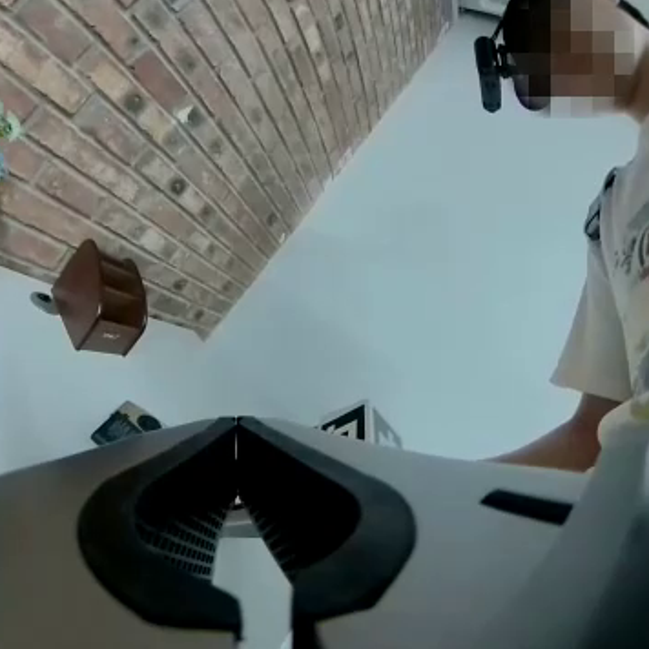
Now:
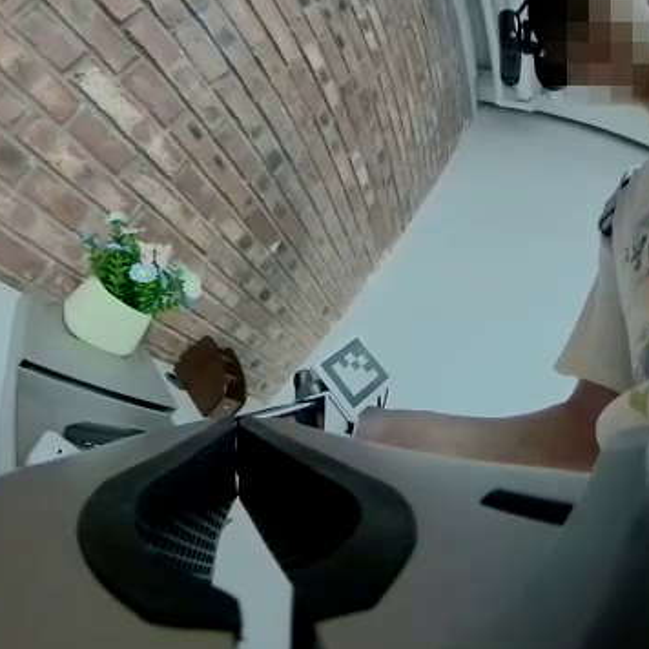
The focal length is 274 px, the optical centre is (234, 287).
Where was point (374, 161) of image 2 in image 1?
[328, 24]
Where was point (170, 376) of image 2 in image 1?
[40, 297]
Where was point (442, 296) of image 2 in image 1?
[416, 203]
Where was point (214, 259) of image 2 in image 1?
[86, 126]
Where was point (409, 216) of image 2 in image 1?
[376, 112]
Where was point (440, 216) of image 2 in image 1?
[413, 115]
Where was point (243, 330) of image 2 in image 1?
[152, 237]
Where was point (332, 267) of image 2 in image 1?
[276, 158]
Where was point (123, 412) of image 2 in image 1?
out of view
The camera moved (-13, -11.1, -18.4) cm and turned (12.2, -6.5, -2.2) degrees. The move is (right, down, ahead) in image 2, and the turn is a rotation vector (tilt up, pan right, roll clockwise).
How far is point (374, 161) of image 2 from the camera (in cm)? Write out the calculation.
In image 1: (328, 24)
Lens distortion: too large to triangulate
Estimated depth: about 76.8 cm
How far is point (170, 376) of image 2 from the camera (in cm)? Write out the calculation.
In image 1: (40, 297)
Lens distortion: too large to triangulate
Estimated depth: about 61.0 cm
